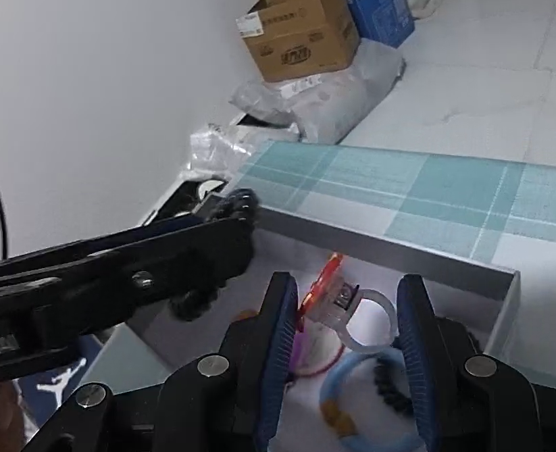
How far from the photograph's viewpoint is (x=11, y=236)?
2.670 ft

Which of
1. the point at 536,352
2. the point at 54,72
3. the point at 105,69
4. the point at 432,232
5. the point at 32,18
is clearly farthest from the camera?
the point at 105,69

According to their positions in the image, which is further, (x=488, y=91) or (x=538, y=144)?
(x=488, y=91)

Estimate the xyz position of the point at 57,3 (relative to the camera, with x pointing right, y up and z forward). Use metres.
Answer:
(-0.517, 0.463, 0.737)

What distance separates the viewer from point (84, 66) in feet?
2.745

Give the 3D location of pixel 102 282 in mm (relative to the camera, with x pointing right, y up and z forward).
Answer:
(-45, -15, 99)

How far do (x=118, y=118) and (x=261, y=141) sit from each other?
0.365 metres

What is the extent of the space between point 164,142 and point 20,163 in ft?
1.270

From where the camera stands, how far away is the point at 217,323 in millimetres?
243

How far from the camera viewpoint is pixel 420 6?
4.140ft

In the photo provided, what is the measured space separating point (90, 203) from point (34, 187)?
151 mm

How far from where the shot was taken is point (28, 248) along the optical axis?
847 mm

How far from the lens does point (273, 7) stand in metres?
0.941

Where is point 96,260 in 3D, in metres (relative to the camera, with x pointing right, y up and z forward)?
(-0.047, -0.010, 0.100)

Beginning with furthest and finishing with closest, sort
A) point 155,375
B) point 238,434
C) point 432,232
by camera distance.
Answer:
point 155,375, point 432,232, point 238,434

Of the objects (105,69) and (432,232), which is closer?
(432,232)

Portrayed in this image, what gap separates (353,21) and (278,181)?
35.06 inches

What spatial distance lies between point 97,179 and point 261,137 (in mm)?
428

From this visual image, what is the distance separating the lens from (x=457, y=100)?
93.3 cm

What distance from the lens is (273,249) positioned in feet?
0.824

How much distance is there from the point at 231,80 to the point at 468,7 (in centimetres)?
88.4

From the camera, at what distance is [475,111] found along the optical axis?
88.0 centimetres

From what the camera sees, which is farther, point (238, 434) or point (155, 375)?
point (155, 375)
